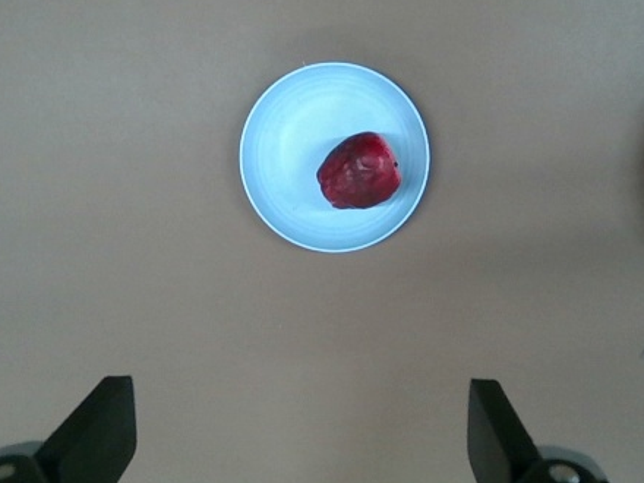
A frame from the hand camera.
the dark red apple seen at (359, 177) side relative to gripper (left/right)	Right
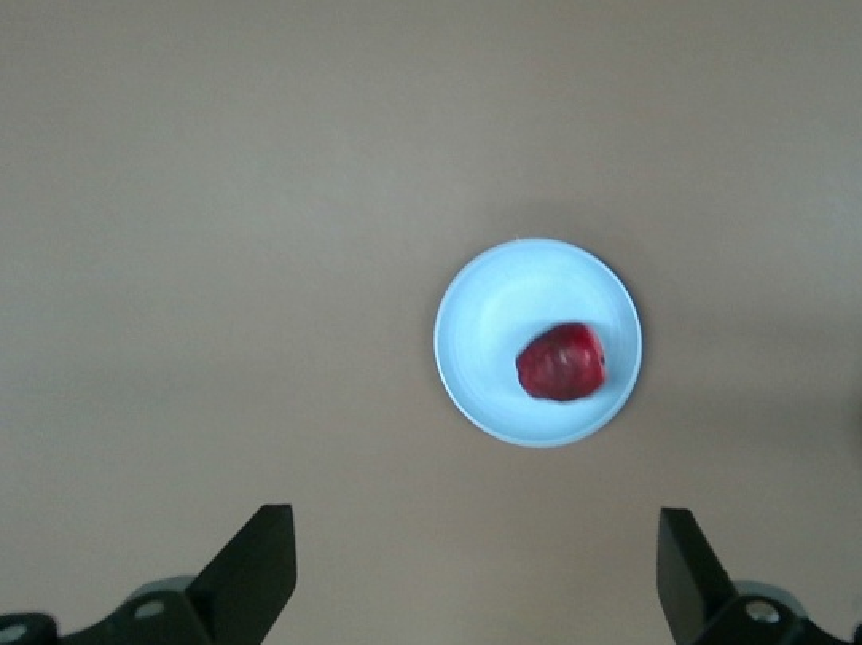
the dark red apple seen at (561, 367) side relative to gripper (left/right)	Right
